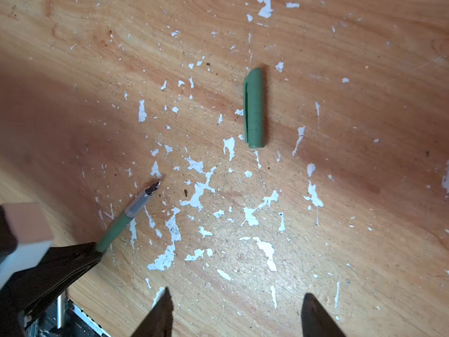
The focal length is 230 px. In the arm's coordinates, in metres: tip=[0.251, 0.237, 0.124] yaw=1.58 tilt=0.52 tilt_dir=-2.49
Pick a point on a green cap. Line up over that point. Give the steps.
Green cap: at (252, 95)
Spot straight below the gripper: (276, 230)
Gap right in the picture: about -0.017 m
Gap up in the picture: about 0.103 m
Picture right, in the arm's axes = (cos(yaw), sin(yaw)) = (cos(1.58), sin(1.58)) = (-0.009, 1.000)
Picture up, in the arm's axes = (-sin(yaw), cos(yaw)) = (-1.000, -0.009)
Move = gap right * picture right + gap up * picture up = -0.017 * (-0.009, 1.000) + 0.103 * (-1.000, -0.009) = (-0.103, -0.018) m
Goal = tip + move = (0.251, 0.237) + (-0.103, -0.018) = (0.148, 0.219) m
Length of the move = sqrt((-0.103)^2 + (-0.018)^2) = 0.105 m
Lined up before the move (within 0.02 m)? 0.105 >= 0.02, so no
